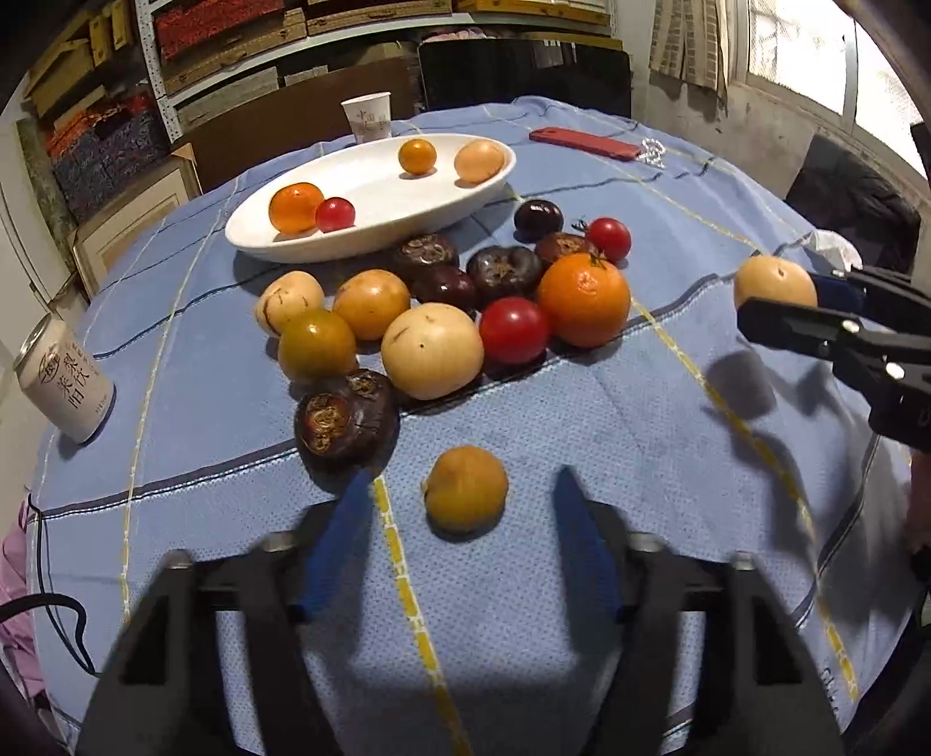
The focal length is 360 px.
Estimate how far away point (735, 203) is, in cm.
26.9
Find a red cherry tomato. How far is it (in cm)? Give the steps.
Position in the image: (512, 326)
Edge pixels: (505, 297), (524, 363)
Size in pixels = √((524 − 505)² + (363 − 297)²) = 69 px
True size ≈ 3.0 cm
Distance = focal length × true size / size in pixels = 360 × 3.0 / 69 = 15.7 cm
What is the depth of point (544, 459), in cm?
13.5
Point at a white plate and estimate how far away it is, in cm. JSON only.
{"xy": [399, 206], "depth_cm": 26.9}
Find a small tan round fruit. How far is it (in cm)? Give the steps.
Position in the image: (466, 484)
Edge pixels: (424, 497), (508, 480)
Size in pixels = √((508 − 424)² + (497 − 480)²) = 86 px
True size ≈ 2.8 cm
Distance = focal length × true size / size in pixels = 360 × 2.8 / 86 = 11.7 cm
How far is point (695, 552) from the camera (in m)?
0.102
